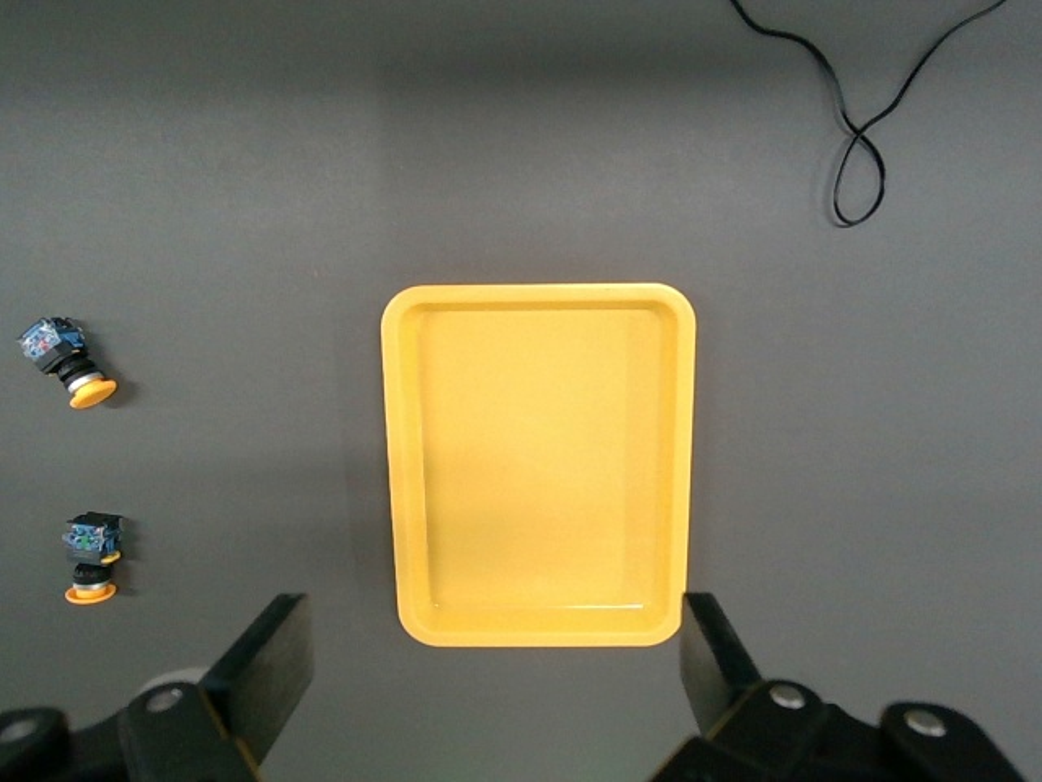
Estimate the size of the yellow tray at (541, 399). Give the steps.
Real size ≈ 32.9 cm
Edges: (538, 286), (541, 644)
Size in the image = √((541 - 538)² + (644 - 286)²) = 358 px
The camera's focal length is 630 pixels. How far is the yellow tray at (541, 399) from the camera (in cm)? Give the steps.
Distance from the camera = focal length · real size / size in the image = 630 · 32.9 / 358 = 57.9 cm
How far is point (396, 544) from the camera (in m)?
0.574
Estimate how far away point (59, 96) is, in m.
0.530
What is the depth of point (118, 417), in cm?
58.4
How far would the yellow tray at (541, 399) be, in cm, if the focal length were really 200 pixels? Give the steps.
Distance from the camera = focal length · real size / size in the image = 200 · 32.9 / 358 = 18.4 cm
